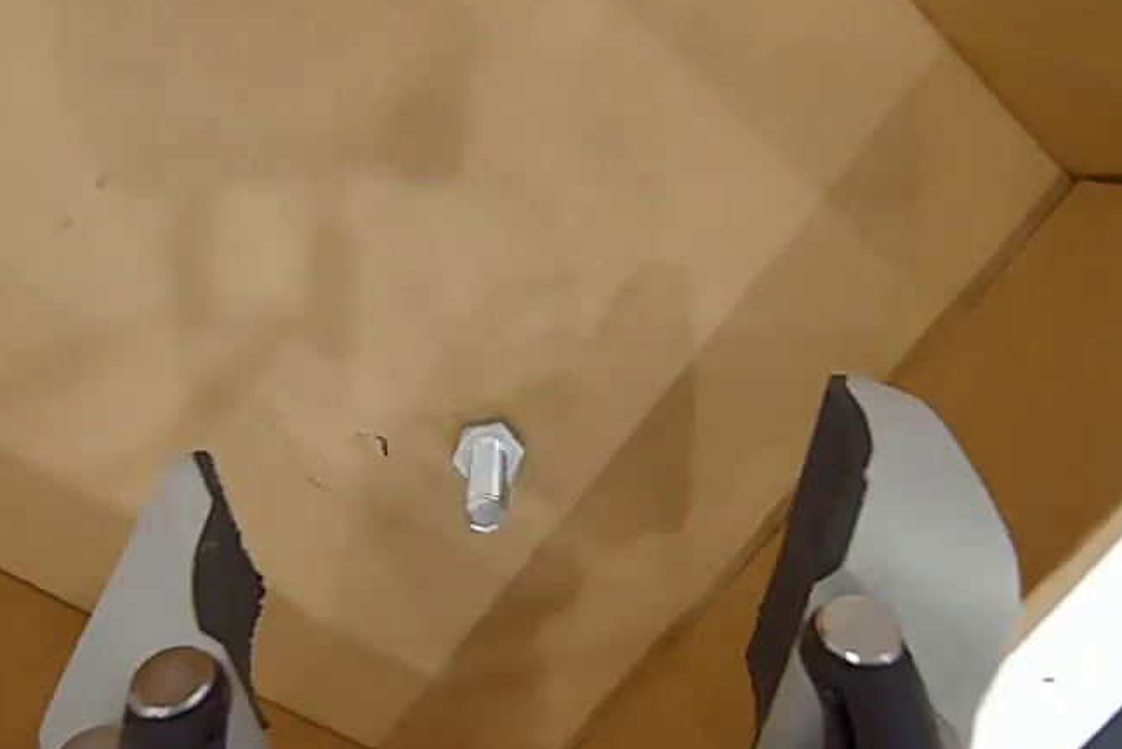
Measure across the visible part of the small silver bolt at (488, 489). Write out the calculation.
Real size ≈ 2.3 cm
Endpoints: (488, 421), (488, 532)
Apparent size = 532 - 421 = 111 px
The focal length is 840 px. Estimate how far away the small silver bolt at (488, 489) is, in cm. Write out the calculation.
Depth = focal length × real size / apparent size = 840 × 2.3 / 111 = 17.4 cm
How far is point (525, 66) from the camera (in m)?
0.15
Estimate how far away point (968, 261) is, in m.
0.18
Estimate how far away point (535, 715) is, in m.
0.20
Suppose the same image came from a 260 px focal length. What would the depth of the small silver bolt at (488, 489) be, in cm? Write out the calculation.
Depth = focal length × real size / apparent size = 260 × 2.3 / 111 = 5.4 cm
